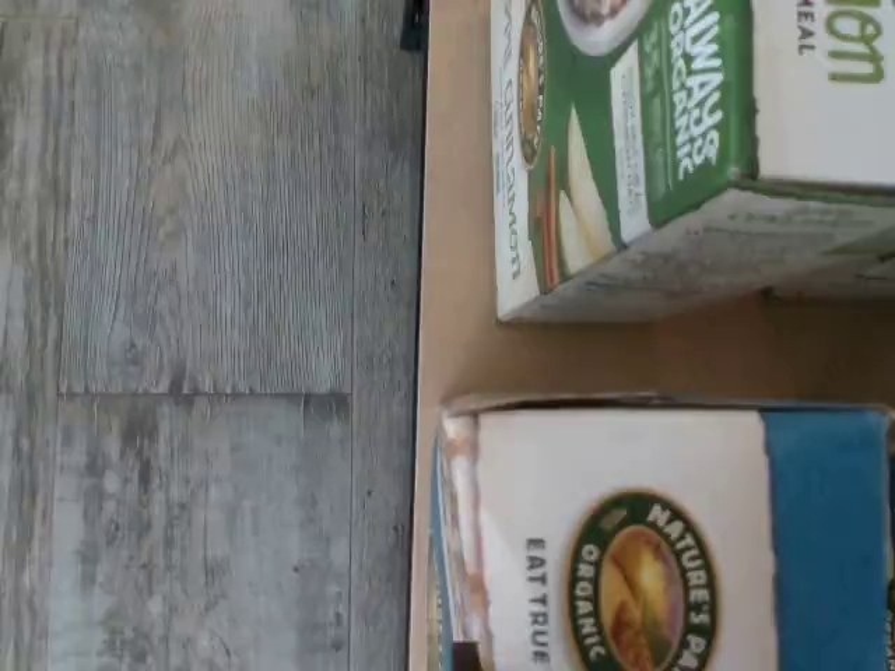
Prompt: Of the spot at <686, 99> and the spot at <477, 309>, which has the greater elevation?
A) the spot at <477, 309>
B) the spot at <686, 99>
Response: B) the spot at <686, 99>

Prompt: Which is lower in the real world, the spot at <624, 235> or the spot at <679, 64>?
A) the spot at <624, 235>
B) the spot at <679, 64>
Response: A) the spot at <624, 235>

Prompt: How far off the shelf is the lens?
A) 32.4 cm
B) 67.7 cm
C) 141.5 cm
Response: A) 32.4 cm

